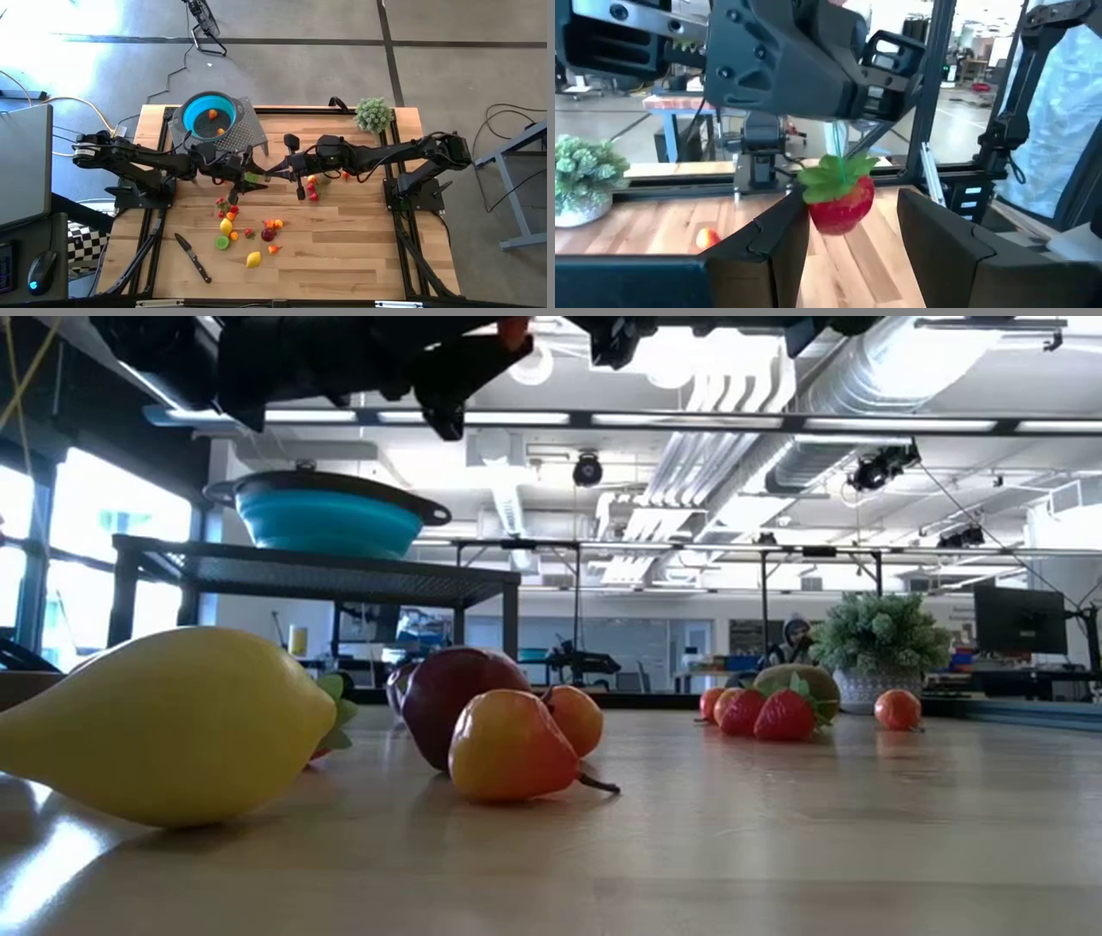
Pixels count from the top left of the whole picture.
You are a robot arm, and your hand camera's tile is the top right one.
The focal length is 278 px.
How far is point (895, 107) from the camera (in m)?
0.192
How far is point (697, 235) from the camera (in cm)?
47.5
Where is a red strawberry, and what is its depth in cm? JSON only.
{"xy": [841, 208], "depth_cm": 9.9}
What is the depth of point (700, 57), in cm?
13.7
